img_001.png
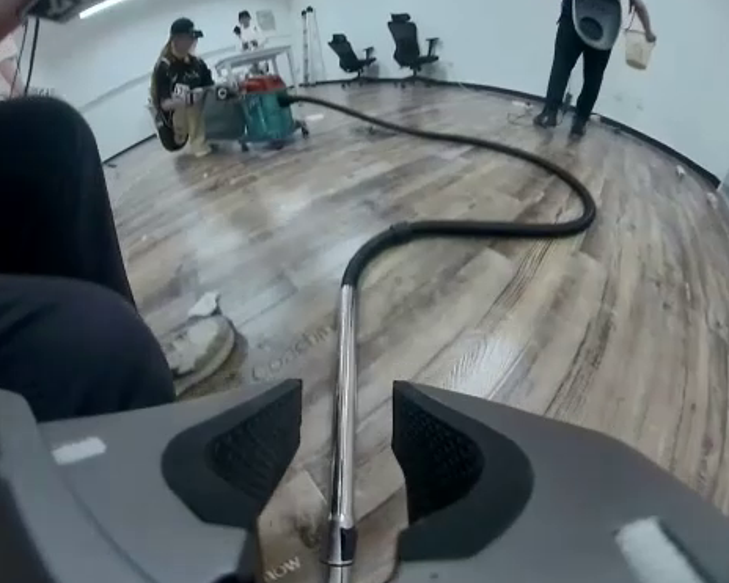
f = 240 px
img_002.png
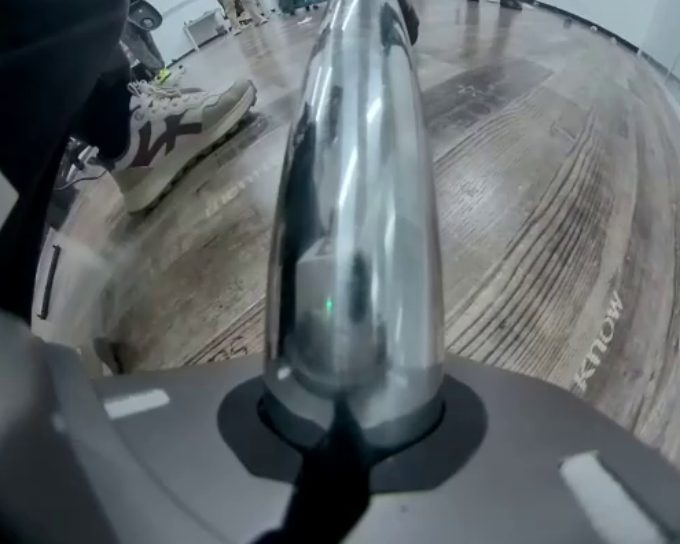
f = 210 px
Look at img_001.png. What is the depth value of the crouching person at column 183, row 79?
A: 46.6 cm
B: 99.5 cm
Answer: B
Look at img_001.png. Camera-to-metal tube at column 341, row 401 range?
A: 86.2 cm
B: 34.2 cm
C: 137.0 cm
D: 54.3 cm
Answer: B
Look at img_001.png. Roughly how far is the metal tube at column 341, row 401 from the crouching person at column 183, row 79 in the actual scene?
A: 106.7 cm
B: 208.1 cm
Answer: B
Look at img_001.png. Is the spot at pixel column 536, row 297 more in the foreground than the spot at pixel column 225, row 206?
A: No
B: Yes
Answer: B
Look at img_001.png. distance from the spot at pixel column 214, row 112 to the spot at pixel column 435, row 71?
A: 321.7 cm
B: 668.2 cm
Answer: A
